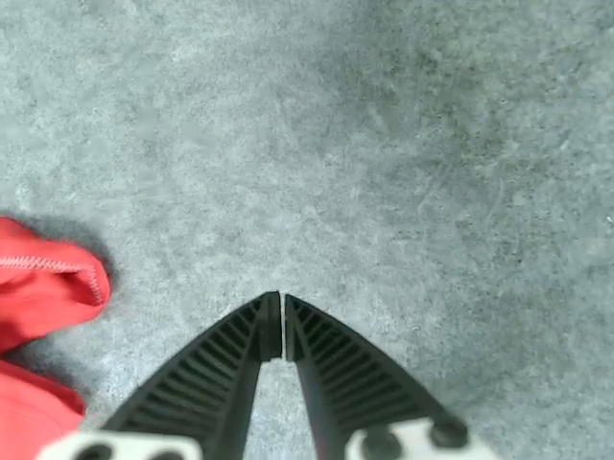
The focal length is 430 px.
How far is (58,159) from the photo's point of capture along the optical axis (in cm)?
23.6

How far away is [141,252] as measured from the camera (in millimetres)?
242

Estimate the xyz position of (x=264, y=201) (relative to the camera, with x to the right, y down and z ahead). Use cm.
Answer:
(-2.2, -1.6, 23.1)

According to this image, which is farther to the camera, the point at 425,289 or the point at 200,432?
the point at 425,289

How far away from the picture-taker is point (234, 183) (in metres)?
0.23

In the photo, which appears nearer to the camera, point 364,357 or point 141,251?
point 364,357

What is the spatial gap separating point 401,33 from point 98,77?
0.509 ft

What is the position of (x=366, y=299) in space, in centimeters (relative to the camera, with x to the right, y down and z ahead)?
(3.4, 3.8, 23.7)

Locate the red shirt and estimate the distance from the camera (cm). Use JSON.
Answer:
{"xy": [43, 278], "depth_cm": 23.0}

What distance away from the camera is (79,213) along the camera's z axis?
0.24 m

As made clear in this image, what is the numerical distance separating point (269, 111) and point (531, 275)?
6.34 inches

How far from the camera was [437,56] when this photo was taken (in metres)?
0.21

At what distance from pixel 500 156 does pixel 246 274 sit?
0.478 ft

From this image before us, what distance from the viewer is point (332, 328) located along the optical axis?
4.47 inches

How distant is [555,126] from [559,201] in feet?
0.12

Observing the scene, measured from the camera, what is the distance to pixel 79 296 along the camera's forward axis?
23.7cm

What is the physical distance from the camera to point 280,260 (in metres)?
0.24
